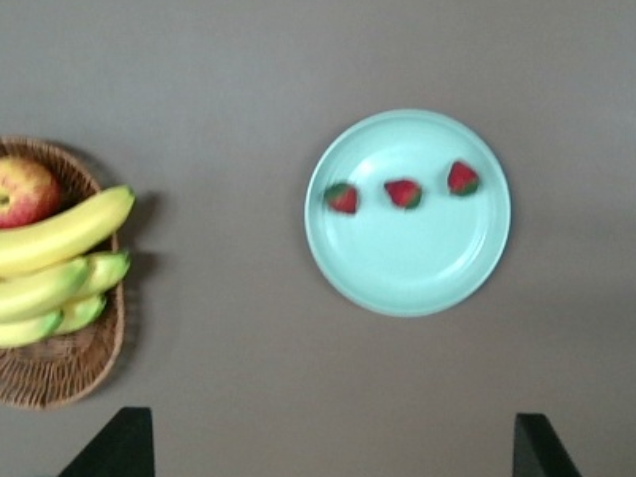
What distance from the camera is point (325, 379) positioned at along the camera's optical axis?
65.2 cm

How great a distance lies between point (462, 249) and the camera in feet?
1.990

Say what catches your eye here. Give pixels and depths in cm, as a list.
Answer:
- brown wicker basket (38, 373): 68.4 cm
- plate (408, 271): 61.9 cm
- red-yellow apple (13, 190): 59.4 cm

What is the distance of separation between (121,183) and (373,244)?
26.8 centimetres

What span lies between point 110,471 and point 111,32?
58.5 centimetres

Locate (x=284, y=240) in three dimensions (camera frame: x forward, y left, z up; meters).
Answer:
(0.638, 0.033, -0.001)

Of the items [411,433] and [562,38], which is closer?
[562,38]

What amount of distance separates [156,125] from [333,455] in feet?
1.286

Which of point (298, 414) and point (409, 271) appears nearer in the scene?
point (409, 271)

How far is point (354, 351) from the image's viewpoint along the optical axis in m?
0.644

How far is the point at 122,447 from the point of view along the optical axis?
139 mm

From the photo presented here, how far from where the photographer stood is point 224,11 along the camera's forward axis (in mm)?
612

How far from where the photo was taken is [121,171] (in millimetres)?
651

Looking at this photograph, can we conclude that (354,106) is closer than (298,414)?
Yes

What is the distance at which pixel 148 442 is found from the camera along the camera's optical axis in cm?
15.4

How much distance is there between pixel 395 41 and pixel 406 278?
0.235m

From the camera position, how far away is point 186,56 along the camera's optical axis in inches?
24.58

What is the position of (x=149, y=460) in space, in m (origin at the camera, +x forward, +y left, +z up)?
(0.157, 0.041, -0.054)
